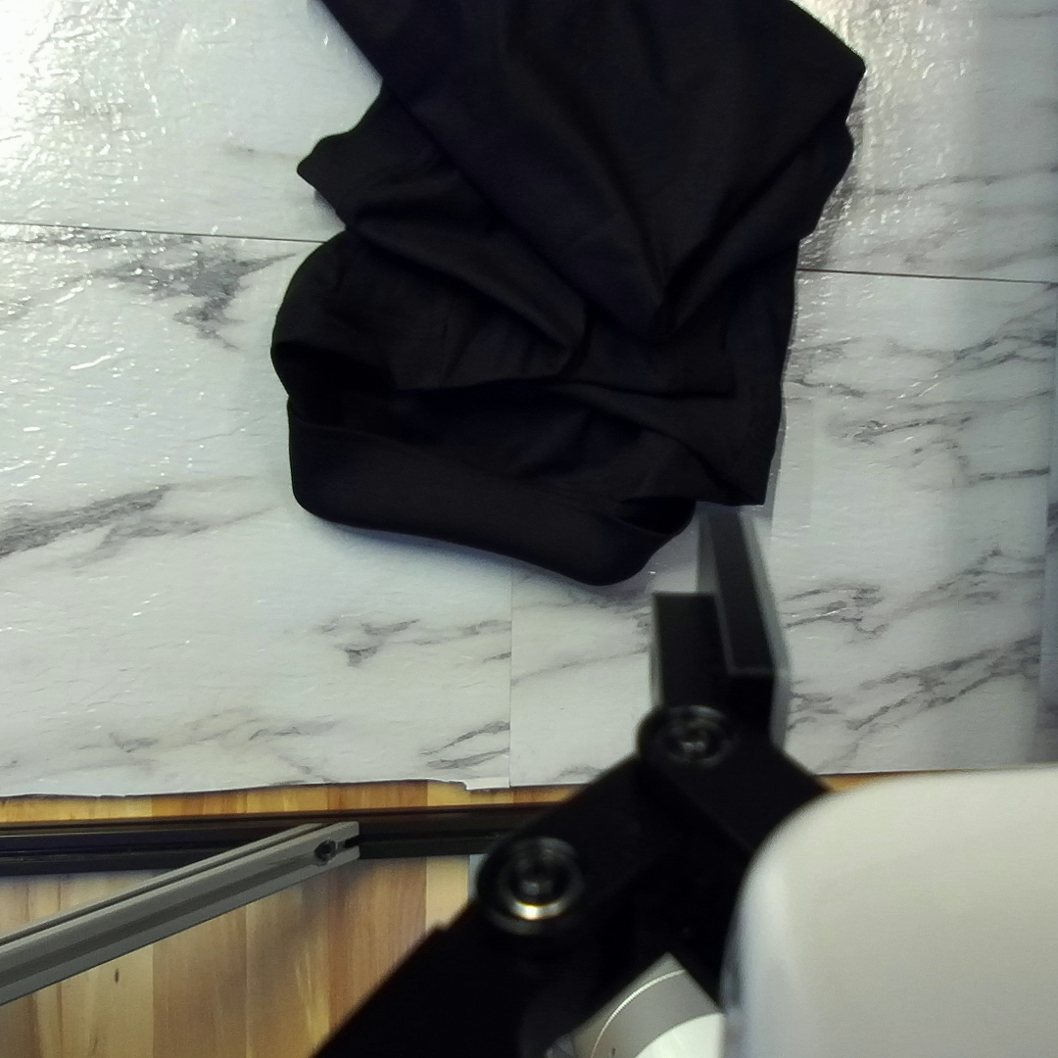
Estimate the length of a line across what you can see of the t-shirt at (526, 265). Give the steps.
Physical size ≈ 23.2 cm
Endpoints: (337, 234), (794, 309)
Size in pixels = sqrt((794 - 337)^2 + (309 - 234)^2) = 463 px
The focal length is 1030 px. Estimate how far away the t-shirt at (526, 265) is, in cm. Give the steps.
Distance from the camera = focal length * physical size / size in pixels = 1030 * 23.2 / 463 = 51.6 cm
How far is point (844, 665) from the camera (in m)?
0.577
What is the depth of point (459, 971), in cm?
8.8
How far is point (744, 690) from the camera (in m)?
0.108
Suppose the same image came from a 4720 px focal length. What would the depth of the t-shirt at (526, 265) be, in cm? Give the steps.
Distance from the camera = focal length * physical size / size in pixels = 4720 * 23.2 / 463 = 236.5 cm
